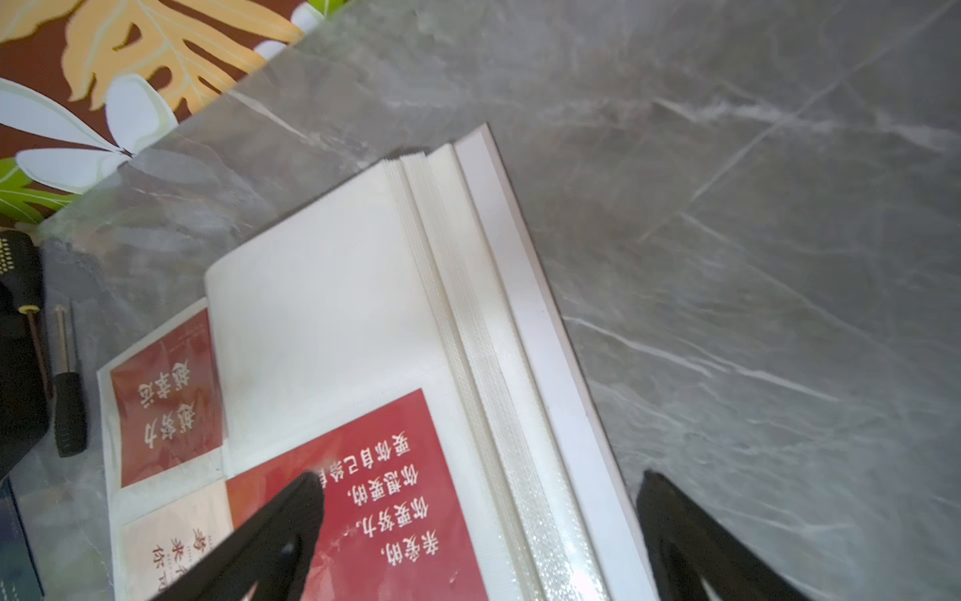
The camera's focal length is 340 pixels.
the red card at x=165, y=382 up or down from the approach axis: down
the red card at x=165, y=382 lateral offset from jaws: left 9.8 in
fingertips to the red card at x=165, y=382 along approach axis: 5.7 in
